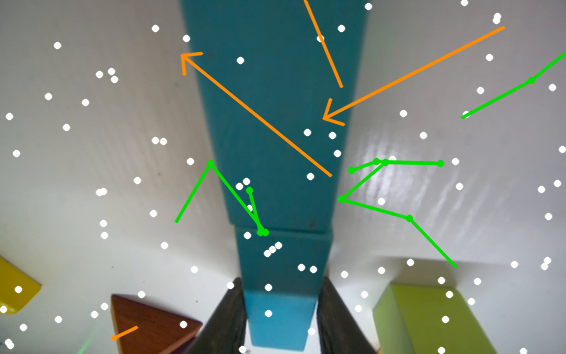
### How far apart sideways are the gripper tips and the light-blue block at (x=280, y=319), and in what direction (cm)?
Left by 0.1 cm.

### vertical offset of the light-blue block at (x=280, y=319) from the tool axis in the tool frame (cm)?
Down by 0.6 cm.

